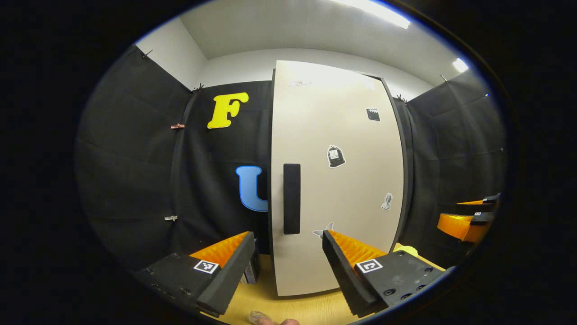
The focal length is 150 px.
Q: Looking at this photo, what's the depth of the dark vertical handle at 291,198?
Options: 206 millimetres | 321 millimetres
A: 321 millimetres
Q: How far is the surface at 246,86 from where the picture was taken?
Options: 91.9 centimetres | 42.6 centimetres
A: 91.9 centimetres
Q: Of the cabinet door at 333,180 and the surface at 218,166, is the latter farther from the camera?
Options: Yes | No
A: Yes
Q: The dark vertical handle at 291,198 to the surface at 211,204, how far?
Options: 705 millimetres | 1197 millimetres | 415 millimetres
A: 705 millimetres
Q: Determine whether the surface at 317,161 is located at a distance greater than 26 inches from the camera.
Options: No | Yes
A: No
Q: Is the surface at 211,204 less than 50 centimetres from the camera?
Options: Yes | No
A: No
